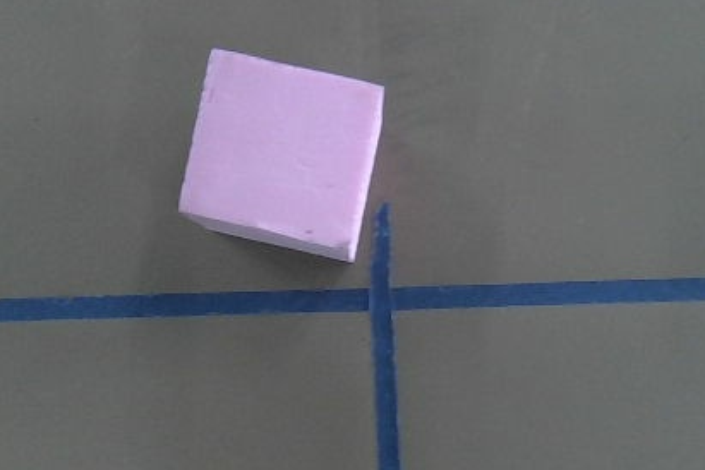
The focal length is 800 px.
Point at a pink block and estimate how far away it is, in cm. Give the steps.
Location: (280, 162)
Endpoints: (194, 136), (369, 173)
Size in pixels = √((369 − 194)² + (173 − 136)²) = 179 px
True size ≈ 6.3 cm
Distance = focal length × true size ÷ size in pixels = 800 × 6.3 ÷ 179 = 28.2 cm
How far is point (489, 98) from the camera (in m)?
0.341
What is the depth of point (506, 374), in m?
0.340
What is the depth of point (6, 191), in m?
0.338
